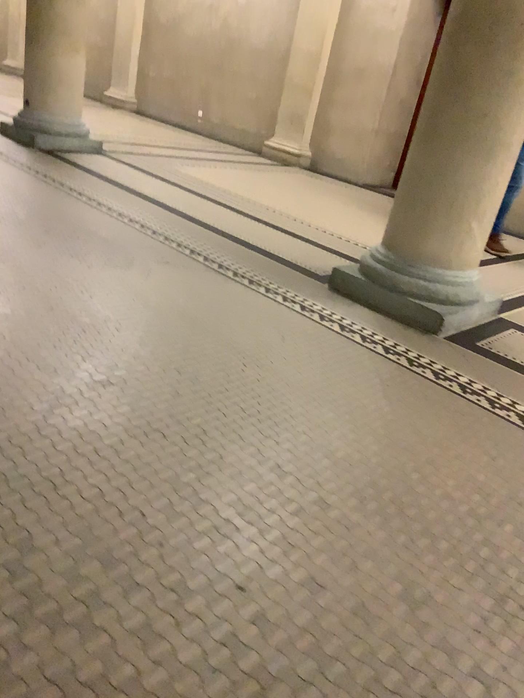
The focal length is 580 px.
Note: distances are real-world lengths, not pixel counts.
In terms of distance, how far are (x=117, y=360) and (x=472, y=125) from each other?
1988mm

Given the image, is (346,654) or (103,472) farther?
(103,472)

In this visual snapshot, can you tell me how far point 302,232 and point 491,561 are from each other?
331 cm

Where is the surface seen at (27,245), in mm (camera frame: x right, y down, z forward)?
(-1230, -506, 3057)

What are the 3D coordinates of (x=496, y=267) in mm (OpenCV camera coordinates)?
(1735, -547, 4277)

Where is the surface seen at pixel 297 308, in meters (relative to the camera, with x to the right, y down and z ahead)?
(0.18, -0.17, 2.92)

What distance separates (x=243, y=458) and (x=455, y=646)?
0.72m

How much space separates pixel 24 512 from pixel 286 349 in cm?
133

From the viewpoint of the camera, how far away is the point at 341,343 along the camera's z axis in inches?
102

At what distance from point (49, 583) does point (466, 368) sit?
2018 mm

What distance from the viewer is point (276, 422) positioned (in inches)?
74.2

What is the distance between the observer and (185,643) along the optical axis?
108cm

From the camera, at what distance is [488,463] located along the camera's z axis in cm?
190

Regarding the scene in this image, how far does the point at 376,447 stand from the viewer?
73.1 inches

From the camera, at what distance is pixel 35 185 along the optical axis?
4281mm

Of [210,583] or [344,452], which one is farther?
[344,452]

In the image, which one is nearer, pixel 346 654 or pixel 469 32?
pixel 346 654

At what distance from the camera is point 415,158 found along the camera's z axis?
2.96 metres

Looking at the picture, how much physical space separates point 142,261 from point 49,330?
1.07 meters

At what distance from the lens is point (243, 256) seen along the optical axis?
3.60 metres

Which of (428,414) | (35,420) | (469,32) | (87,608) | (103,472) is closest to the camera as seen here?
(87,608)

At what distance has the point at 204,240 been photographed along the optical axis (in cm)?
380

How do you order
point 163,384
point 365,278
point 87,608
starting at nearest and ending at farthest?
point 87,608, point 163,384, point 365,278
